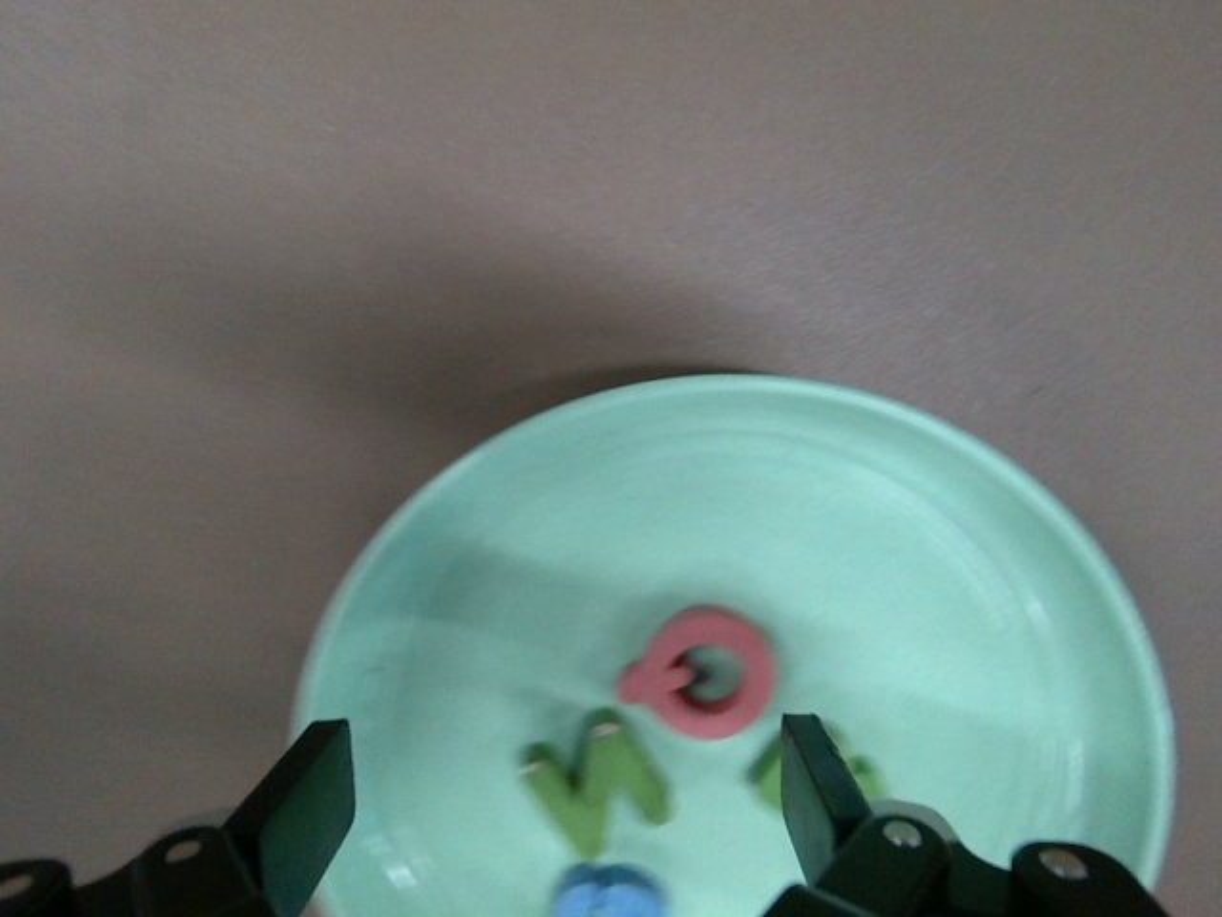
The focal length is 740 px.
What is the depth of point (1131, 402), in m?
0.17
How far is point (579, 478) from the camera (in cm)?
17.0
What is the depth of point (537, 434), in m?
0.15
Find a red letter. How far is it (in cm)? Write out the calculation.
Position in the image: (699, 675)
Endpoints: (649, 642), (767, 706)
Apparent size = √((767 − 649)² + (706 − 642)²) = 134 px
Real size ≈ 3.3 cm
Depth = focal length × real size ÷ apparent size = 740 × 3.3 ÷ 134 = 18.2 cm
